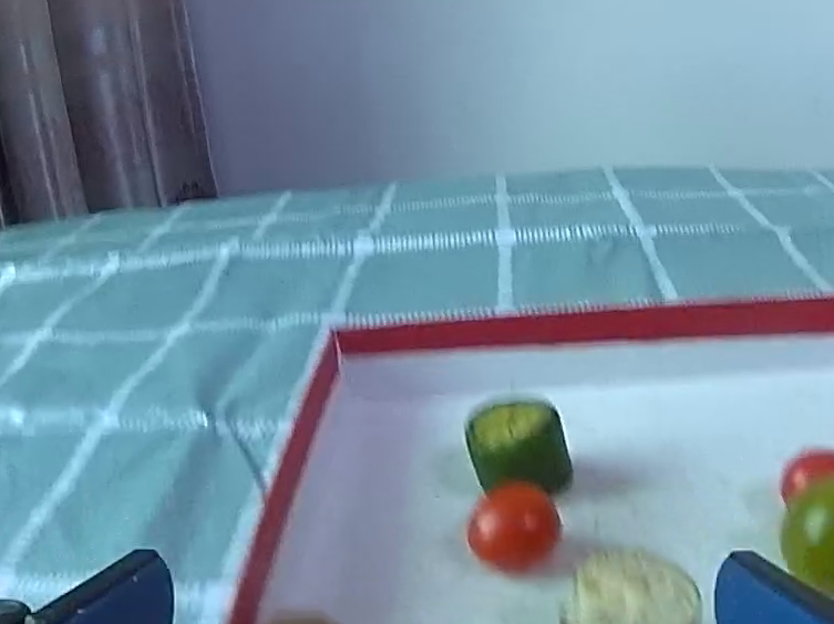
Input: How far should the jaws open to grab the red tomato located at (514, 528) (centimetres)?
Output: 2.7 cm.
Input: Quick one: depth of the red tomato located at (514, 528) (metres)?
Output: 0.240 m.
